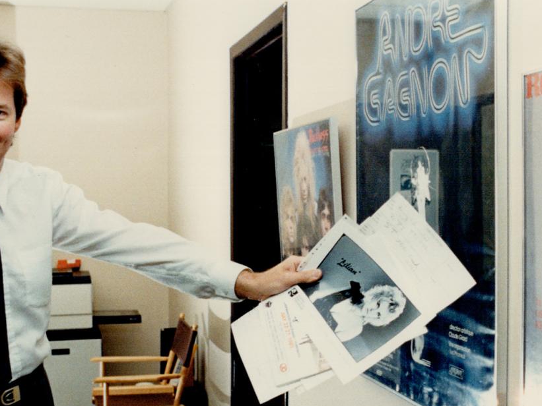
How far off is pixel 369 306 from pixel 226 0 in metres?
2.85

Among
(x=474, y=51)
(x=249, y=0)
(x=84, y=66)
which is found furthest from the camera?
(x=84, y=66)

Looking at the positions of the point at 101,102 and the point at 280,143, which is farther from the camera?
the point at 101,102

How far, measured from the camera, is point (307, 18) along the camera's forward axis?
266 centimetres

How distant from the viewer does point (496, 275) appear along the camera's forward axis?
5.01ft

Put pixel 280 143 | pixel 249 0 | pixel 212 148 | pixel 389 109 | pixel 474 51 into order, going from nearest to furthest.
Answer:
pixel 474 51 < pixel 389 109 < pixel 280 143 < pixel 249 0 < pixel 212 148

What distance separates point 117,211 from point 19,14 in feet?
5.54

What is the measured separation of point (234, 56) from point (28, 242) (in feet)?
7.42

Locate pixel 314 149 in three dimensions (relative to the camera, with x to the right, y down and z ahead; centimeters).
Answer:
(14, -17, 248)

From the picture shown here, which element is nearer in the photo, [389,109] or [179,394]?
[389,109]

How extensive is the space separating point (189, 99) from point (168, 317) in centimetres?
188

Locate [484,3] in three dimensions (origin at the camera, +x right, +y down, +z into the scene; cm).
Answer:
(44, -41, 157)

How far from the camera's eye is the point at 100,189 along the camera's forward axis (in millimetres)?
5900

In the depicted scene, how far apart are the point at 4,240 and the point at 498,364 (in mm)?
1076

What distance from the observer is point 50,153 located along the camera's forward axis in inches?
228

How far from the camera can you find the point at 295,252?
8.81 feet

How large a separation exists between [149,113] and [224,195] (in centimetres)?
230

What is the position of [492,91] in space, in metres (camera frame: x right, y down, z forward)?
(0.45, -0.23, 1.55)

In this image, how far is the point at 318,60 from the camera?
255 centimetres

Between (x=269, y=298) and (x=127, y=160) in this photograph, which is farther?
(x=127, y=160)

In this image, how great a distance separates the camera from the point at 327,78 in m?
2.46

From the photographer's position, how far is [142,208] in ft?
19.6

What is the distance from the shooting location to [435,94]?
176cm
